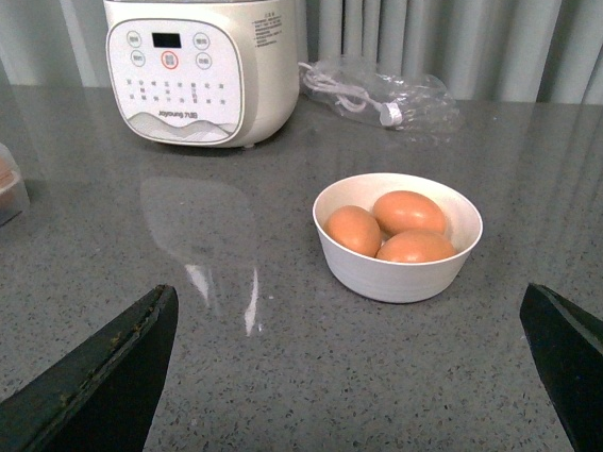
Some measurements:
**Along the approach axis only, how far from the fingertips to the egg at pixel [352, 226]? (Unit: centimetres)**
17.5 centimeters

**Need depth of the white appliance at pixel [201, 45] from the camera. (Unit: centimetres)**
41.5 centimeters

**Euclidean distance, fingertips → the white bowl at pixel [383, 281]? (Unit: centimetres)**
17.7 centimeters

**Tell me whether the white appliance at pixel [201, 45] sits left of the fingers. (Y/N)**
Y

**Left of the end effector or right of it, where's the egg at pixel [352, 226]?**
Right

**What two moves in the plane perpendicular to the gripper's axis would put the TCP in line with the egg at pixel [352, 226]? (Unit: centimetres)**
Right by 2.3 centimeters and down by 9.5 centimeters

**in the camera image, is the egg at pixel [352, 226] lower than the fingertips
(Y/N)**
N

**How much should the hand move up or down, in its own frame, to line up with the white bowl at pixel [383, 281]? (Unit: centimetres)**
Down by 10.9 centimeters

